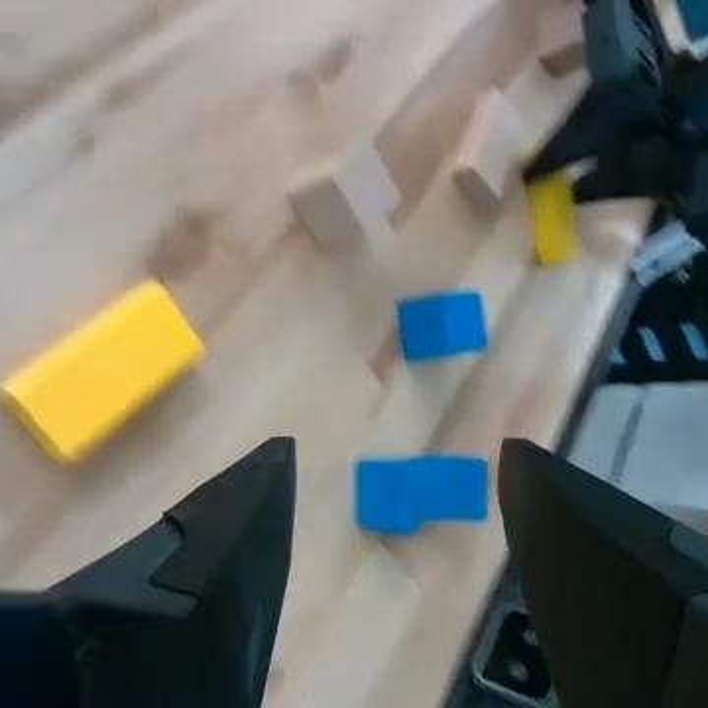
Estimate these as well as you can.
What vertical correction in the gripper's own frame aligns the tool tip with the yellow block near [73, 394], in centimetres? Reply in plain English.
It's 2.2 cm down in the gripper's frame.

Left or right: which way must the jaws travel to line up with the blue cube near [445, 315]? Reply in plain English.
My answer: right.

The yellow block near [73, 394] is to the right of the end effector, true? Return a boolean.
False

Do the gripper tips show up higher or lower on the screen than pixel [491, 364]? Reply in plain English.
The gripper tips are lower in the camera image.

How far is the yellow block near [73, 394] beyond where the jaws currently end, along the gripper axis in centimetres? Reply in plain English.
Still 8.5 cm.

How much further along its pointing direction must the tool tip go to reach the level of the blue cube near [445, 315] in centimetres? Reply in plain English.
About 19.4 cm.

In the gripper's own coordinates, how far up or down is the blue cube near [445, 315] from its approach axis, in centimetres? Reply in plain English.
Shift 2.8 cm down.

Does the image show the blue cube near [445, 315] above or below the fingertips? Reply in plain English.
The blue cube near [445, 315] appears above the fingertips in the image.

